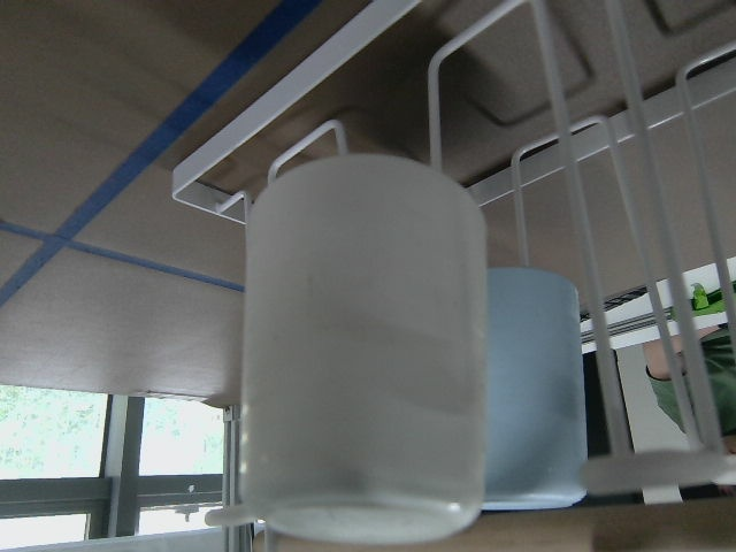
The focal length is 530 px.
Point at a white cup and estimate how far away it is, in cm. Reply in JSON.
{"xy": [363, 359], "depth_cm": 11.5}
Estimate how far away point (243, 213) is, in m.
0.28
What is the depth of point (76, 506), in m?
1.83
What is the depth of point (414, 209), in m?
0.13
